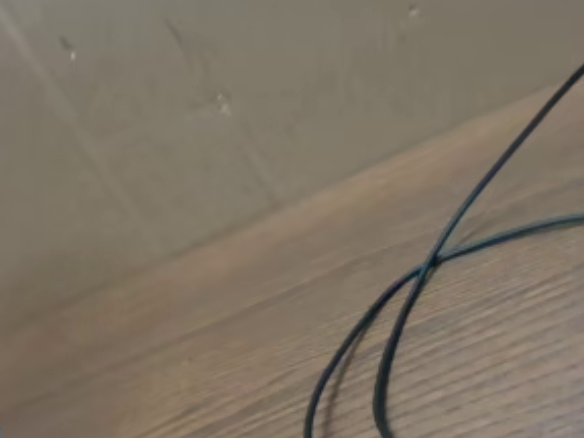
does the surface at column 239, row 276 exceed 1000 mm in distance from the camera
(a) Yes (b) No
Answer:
b
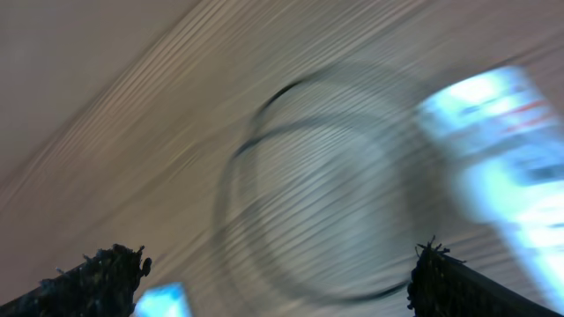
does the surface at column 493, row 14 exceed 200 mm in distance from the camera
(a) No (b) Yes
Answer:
b
